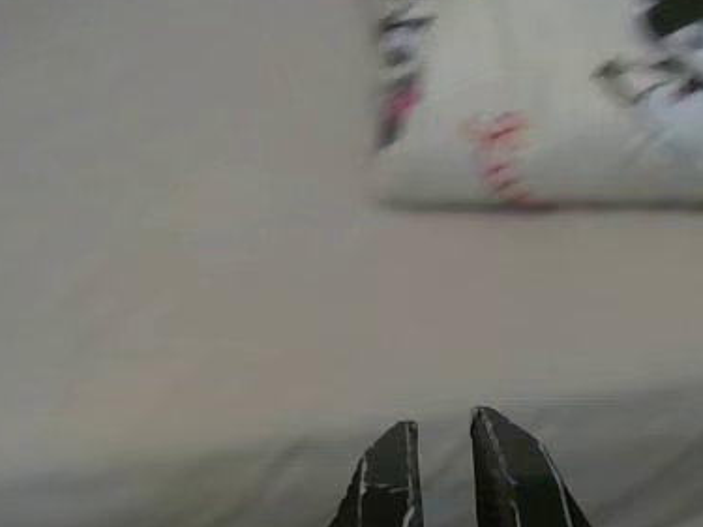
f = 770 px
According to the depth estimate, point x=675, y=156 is 540 millimetres from the camera.
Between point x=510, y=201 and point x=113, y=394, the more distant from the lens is point x=510, y=201.
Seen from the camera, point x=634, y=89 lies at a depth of 548 millimetres.
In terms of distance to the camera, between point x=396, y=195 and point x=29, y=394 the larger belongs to point x=396, y=195.
